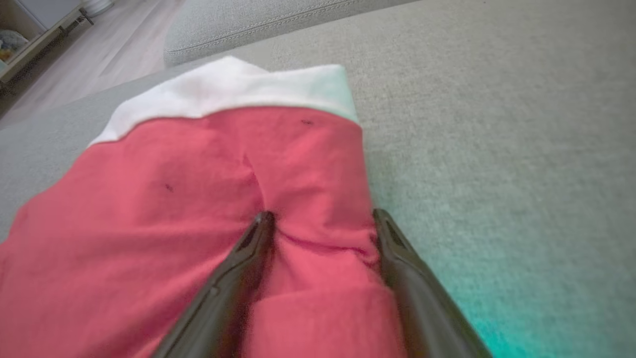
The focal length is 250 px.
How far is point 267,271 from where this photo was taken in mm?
91

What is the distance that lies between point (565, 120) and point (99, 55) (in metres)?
2.318

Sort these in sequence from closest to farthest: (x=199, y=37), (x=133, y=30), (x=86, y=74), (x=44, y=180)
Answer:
1. (x=44, y=180)
2. (x=199, y=37)
3. (x=86, y=74)
4. (x=133, y=30)

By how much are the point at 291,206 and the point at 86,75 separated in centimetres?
206.2

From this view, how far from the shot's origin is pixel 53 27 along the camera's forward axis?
172.8cm

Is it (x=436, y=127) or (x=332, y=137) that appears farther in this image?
(x=436, y=127)

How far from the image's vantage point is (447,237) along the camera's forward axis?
0.295 feet

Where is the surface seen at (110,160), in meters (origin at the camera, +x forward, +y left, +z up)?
(0.114, 0.099, 0.019)

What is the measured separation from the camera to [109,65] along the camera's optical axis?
1386 millimetres

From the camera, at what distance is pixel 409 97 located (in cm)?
13.1

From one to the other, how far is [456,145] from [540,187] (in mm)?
35

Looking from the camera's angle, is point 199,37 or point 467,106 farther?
point 199,37

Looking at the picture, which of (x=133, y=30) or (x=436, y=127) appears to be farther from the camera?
(x=133, y=30)

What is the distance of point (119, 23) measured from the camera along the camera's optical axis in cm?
185.7

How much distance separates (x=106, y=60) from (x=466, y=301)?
2.132 m

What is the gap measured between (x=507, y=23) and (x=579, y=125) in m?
0.100

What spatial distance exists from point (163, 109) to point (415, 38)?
0.536ft

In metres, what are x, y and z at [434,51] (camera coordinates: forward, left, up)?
(0.150, -0.072, 0.092)

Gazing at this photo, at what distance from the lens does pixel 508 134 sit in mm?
106

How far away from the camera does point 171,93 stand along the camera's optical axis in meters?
0.112

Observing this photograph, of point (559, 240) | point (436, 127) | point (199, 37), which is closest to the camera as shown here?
point (559, 240)

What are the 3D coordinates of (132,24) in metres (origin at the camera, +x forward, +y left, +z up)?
(1.736, 1.378, 1.301)

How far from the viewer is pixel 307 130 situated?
9.3 centimetres
